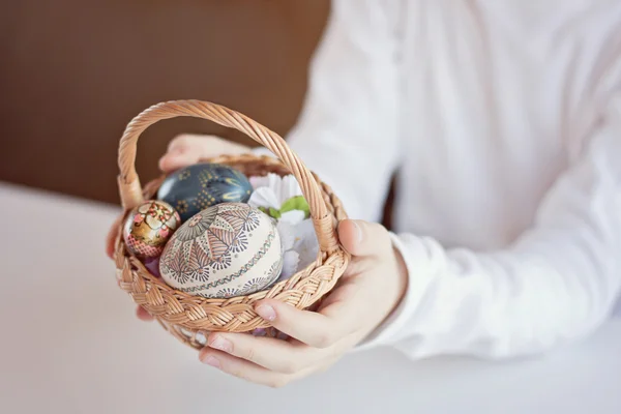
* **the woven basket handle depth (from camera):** 47.0 cm.
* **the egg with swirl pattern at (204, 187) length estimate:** 5.8 cm.
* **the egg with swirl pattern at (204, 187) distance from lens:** 56.2 cm.
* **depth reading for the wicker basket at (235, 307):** 48.6 cm.
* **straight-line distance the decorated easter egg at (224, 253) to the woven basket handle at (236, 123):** 7.6 cm.
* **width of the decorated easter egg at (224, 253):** 5.1 cm.
